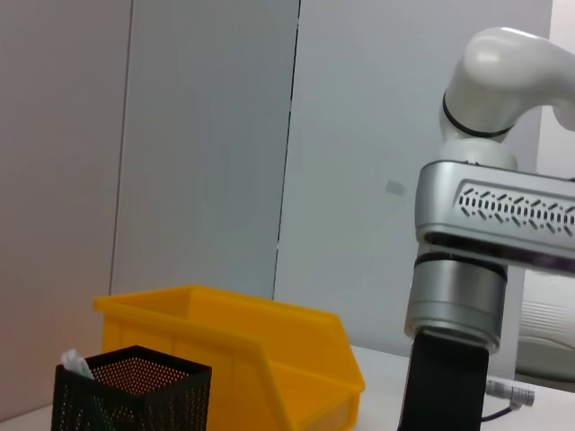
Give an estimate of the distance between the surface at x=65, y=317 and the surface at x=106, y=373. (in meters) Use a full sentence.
The direct distance between the surface at x=65, y=317 and the surface at x=106, y=373 works out to 0.206 m.
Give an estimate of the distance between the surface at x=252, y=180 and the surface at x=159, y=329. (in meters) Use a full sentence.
The direct distance between the surface at x=252, y=180 and the surface at x=159, y=329 works out to 0.444 m.
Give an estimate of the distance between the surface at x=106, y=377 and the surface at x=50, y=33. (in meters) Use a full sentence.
The direct distance between the surface at x=106, y=377 and the surface at x=50, y=33 works out to 0.326 m.
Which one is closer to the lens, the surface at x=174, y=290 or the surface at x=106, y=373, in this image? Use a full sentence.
Comparing the surface at x=174, y=290 with the surface at x=106, y=373, the nearer to the camera is the surface at x=106, y=373.
